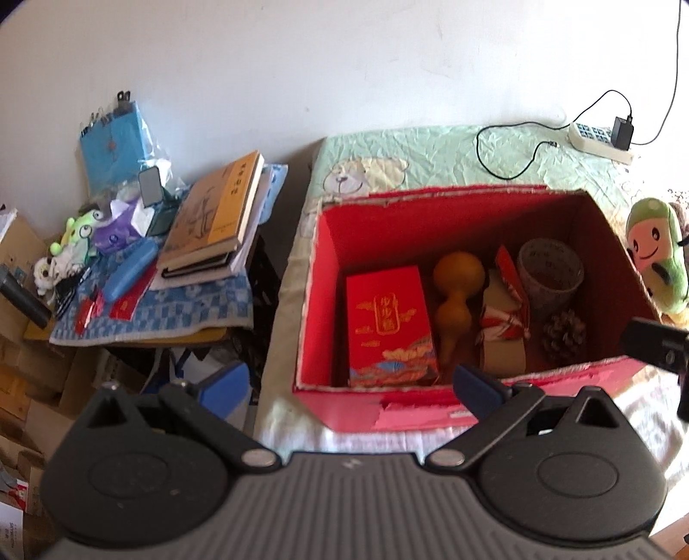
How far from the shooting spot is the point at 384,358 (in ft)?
0.954

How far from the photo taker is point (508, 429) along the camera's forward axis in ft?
0.224

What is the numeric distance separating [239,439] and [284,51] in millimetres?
682

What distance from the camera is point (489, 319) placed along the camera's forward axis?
31.0 centimetres

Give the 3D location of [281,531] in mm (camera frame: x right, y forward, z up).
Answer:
(-12, 39, -39)

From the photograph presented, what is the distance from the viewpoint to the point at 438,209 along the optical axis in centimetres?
30.5

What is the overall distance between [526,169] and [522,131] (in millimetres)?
168

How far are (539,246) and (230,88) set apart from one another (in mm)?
663

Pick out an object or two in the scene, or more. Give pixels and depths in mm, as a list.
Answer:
- brown gourd (457, 297): 322 mm
- blue case (129, 272): 496 mm
- red packet box (388, 319): 314 mm
- open red cardboard box (315, 310): 255 mm
- pinecone (564, 332): 275 mm
- grey cup (551, 272): 352 mm

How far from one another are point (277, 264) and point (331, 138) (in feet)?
1.303

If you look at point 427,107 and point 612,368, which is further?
point 427,107

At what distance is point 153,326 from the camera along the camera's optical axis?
440 mm

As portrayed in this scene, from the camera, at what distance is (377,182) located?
20.73 inches

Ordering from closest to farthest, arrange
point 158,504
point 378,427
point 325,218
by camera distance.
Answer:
point 158,504 → point 378,427 → point 325,218

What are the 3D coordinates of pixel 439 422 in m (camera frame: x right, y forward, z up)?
(0.072, 0.253, -0.118)

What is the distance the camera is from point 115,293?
47.7 centimetres

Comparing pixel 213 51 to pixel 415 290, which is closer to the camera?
pixel 415 290

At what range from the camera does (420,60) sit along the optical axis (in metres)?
0.519
